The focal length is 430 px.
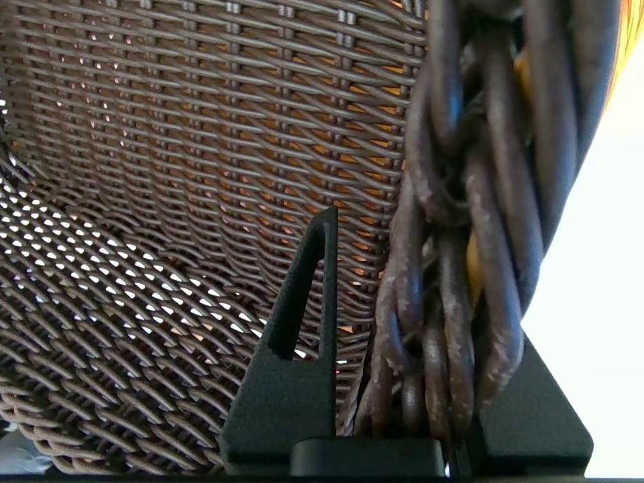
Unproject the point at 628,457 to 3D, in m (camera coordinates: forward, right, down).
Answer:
(0.288, 0.211, 0.149)

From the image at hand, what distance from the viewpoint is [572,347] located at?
0.284 m

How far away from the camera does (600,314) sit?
27.2cm

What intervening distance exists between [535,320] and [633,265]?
0.223 feet

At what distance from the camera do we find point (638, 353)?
0.884ft

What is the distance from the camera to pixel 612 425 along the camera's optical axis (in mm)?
287

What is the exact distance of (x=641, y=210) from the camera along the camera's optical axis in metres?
0.250

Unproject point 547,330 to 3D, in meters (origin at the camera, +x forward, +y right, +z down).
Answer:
(0.287, 0.153, 0.060)

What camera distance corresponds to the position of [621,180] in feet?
0.819

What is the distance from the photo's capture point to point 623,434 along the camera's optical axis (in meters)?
0.285

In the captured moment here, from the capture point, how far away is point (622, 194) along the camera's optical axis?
0.251 meters

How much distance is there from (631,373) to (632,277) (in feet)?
0.218
